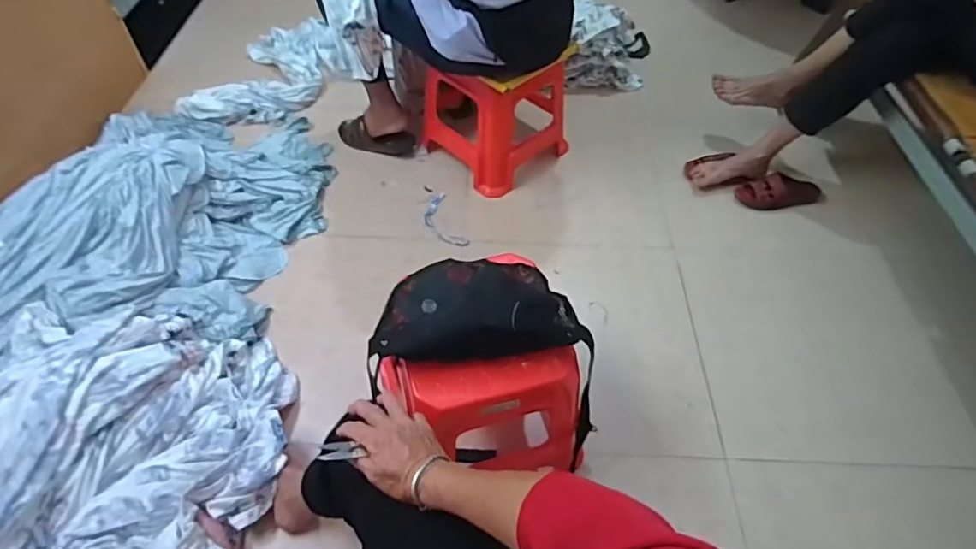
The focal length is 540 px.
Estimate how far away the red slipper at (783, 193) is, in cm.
144.3
